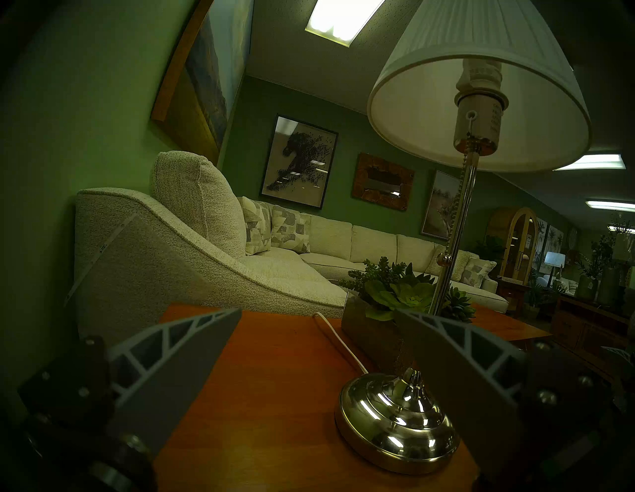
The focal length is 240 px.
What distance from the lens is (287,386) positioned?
307mm

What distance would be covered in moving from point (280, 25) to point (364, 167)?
1.85m

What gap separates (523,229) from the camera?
3667 mm

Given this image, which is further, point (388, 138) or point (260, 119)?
point (260, 119)

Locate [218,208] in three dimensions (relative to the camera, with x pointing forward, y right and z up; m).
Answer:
(0.631, -0.262, 0.096)

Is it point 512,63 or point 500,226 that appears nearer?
point 512,63

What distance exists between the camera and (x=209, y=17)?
0.75 metres

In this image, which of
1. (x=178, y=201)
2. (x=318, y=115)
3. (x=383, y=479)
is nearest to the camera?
(x=383, y=479)

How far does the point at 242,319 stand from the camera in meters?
0.47

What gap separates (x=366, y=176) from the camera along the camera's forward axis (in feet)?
10.32

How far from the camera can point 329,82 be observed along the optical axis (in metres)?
2.52

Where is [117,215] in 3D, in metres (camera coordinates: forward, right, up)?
(0.440, -0.406, 0.059)

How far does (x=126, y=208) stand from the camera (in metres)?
0.45

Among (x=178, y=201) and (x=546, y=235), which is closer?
(x=178, y=201)

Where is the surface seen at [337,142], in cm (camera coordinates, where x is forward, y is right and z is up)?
(297.6, 26.8, 128.7)

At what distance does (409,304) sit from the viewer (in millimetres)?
410

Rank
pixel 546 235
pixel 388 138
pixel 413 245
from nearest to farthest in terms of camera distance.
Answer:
1. pixel 388 138
2. pixel 413 245
3. pixel 546 235

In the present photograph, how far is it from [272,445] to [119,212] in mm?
500

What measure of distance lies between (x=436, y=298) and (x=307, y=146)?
2889 millimetres

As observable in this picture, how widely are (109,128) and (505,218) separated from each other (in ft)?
15.87

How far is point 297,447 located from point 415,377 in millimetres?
144

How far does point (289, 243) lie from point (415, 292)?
79.10 inches

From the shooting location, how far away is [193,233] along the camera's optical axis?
0.54 meters
